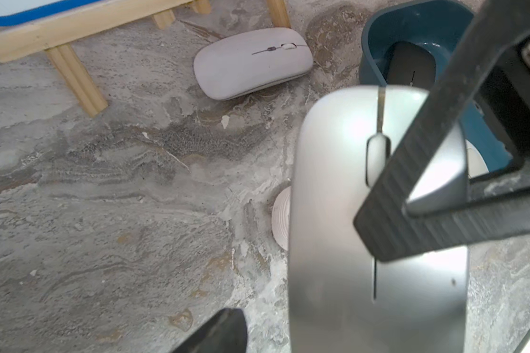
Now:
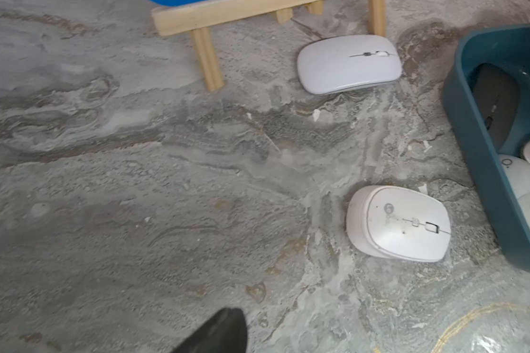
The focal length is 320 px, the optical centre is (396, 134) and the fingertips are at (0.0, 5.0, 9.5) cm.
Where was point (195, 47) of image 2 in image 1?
[58, 68]
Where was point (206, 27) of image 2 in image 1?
[63, 44]
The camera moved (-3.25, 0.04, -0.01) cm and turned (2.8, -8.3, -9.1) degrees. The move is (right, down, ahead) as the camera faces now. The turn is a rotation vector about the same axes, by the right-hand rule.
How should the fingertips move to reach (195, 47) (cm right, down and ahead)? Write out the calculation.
In image 1: (58, 68)
Lens distortion: small
With the camera's turn undone = (58, 68) rotated by (-2.8, 8.3, 9.1) degrees = (157, 49)
Disparity in x = 157 - 195 = -38 px
Pixels from centre = 157 - 396 = -239 px
Depth = (focal length * move right - pixels from centre * move ahead) / disparity = (320 * (-3.25) - (-239) * (-0.01)) / (-38) = (-1040 - 2.39) / (-38) = -1042.39 / (-38) = 27.4 cm
Right of the camera ~ -17.2 cm
Down from the camera ~ -7.0 cm
Offset = (right, down, depth) - fingertips = (-17.2, -7.0, 27.4) - (0.0, 5.0, 9.5) = (-17.2, -12.0, 17.9) cm
Between the fingers? no
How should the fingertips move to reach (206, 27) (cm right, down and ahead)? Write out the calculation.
In image 1: (63, 44)
Lens distortion: small
With the camera's turn undone = (63, 44) rotated by (-2.8, 8.3, 9.1) degrees = (165, 29)
Disparity in x = 165 - 206 = -41 px
Pixels from centre = 165 - 396 = -231 px
Depth = (focal length * move right - pixels from centre * move ahead) / disparity = (320 * (-3.25) - (-231) * (-0.01)) / (-41) = (-1040 - 2.31) / (-41) = -1042.31 / (-41) = 25.4 cm
Right of the camera ~ -15.1 cm
Down from the camera ~ -8.0 cm
Offset = (right, down, depth) - fingertips = (-15.1, -8.0, 25.4) - (0.0, 5.0, 9.5) = (-15.1, -13.0, 15.9) cm
Between the fingers? no
